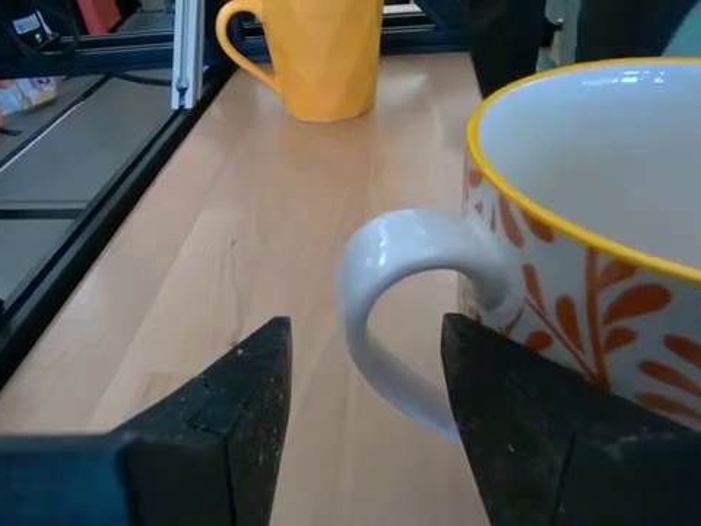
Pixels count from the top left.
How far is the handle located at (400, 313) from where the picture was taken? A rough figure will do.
8 in

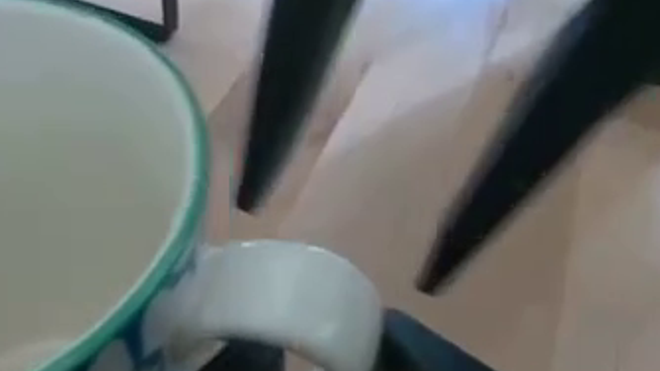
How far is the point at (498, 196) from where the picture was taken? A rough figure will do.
5 in

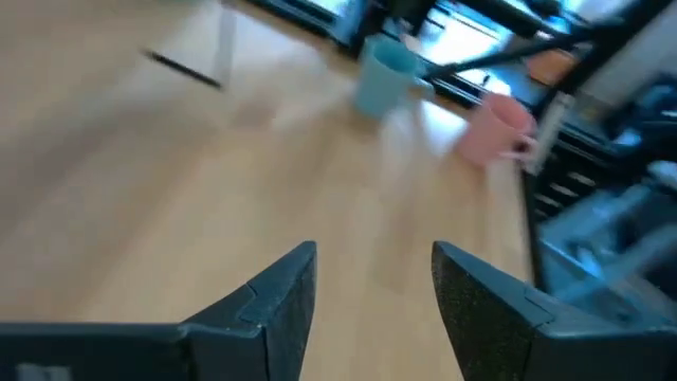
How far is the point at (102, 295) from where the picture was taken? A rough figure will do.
12 in

